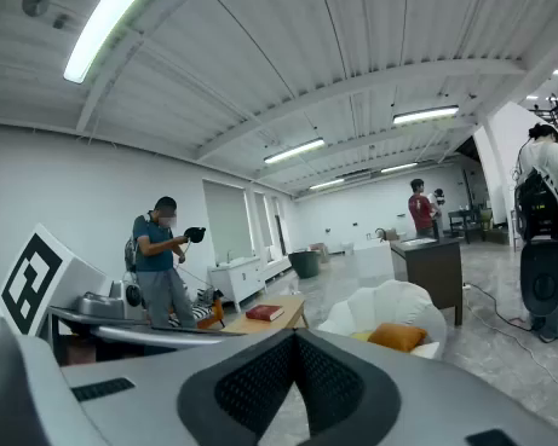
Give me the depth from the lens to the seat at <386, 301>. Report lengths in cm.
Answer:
The camera is 112.8 cm from the seat at <386, 301>.
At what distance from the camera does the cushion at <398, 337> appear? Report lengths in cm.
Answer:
The camera is 72.9 cm from the cushion at <398, 337>.
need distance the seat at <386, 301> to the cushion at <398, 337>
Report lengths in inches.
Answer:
They're about 17.0 in apart.
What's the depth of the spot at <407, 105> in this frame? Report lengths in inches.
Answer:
Approximately 98.5 in.
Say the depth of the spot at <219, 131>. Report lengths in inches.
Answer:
It's about 109.8 in away.
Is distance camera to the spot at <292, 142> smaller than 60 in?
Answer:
No
